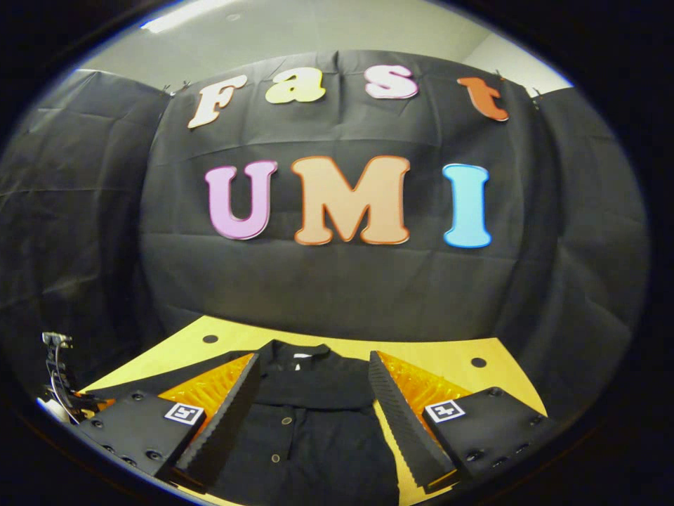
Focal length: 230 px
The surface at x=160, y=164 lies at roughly 721 mm from the camera.
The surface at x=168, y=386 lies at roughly 315 mm from the camera.
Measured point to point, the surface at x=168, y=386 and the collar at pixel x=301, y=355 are 363 mm apart.
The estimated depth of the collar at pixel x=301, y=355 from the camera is 554 mm.
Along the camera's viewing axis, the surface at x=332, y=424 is 322 mm out.
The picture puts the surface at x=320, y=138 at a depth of 644 mm.
